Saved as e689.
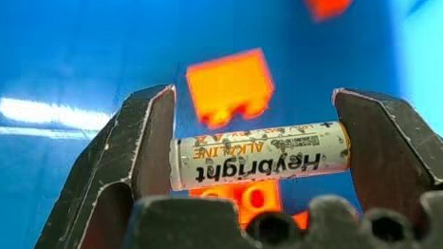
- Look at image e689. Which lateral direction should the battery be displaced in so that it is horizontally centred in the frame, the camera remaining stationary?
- Left
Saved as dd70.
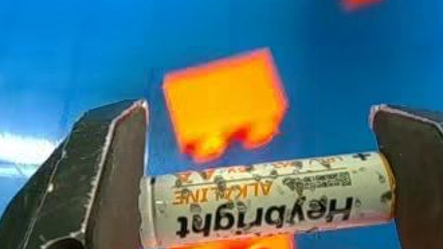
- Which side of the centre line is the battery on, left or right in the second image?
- Right
